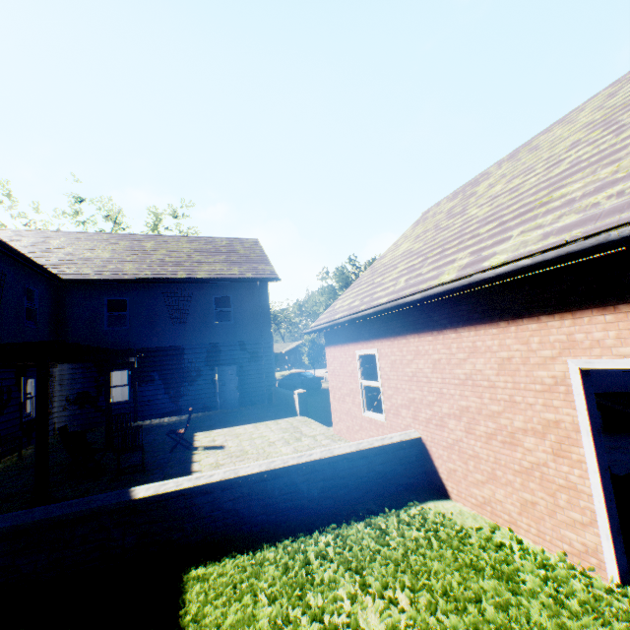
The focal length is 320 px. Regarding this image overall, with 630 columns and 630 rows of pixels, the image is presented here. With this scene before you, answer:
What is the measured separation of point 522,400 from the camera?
3910mm

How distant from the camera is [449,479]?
514 cm

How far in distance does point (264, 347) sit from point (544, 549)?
15.0 metres

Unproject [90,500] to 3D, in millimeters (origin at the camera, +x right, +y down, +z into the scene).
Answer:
(-2906, 2398, 4070)

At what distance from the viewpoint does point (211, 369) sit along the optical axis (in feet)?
54.1

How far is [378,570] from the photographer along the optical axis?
351cm

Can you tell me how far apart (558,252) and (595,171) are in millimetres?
1895

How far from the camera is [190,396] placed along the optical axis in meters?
16.0

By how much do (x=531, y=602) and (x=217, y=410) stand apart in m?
15.1

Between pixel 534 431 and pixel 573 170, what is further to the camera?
pixel 573 170

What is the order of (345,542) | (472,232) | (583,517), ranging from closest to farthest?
(583,517), (345,542), (472,232)

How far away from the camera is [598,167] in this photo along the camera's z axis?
3953 mm

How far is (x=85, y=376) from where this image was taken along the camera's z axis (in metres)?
14.6

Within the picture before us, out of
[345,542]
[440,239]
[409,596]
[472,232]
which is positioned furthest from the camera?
[440,239]

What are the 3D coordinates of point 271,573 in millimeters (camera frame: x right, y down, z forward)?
(-504, 2974, 3625)

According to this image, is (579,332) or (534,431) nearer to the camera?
(579,332)

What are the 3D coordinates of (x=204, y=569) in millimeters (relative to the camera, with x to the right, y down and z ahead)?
(-1314, 3018, 3736)

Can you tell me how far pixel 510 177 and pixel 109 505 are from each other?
30.5 feet

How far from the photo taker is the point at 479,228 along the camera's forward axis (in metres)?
5.52

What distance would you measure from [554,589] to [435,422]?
249cm

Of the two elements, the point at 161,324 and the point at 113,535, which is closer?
the point at 113,535

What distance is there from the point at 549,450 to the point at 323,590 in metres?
2.95

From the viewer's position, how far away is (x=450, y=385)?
5.03 metres
